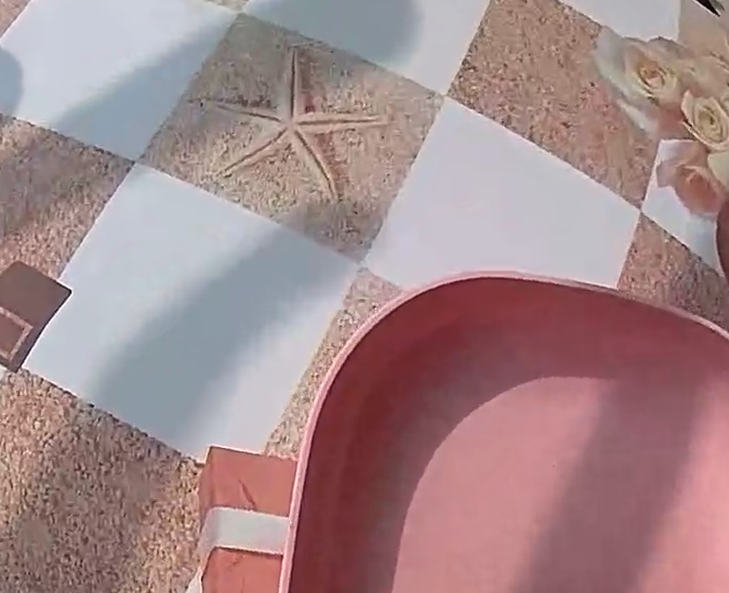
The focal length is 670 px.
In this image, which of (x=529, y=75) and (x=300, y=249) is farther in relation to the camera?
(x=529, y=75)

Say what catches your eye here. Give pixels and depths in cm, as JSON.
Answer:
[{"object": "counter", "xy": [226, 302], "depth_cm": 20.5}]

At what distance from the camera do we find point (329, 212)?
220 millimetres

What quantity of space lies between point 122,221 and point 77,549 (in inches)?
4.18

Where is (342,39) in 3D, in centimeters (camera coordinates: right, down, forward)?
(-0.3, -10.0, 24.6)

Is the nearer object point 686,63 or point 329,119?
point 329,119

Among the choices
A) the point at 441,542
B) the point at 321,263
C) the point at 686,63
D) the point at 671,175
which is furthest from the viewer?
the point at 686,63

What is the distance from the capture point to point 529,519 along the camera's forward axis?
0.651ft

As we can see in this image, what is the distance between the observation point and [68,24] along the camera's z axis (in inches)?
9.10

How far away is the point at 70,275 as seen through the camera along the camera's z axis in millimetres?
199

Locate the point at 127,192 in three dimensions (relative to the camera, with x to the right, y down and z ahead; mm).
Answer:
(-76, -37, 211)

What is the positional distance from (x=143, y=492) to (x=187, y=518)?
0.015 m

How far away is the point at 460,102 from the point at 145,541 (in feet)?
0.625

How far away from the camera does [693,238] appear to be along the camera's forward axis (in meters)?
0.250

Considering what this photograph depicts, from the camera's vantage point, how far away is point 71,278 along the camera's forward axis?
198 millimetres

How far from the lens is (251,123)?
22.7 cm

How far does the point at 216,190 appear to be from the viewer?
0.216 metres

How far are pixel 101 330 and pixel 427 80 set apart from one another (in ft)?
0.496
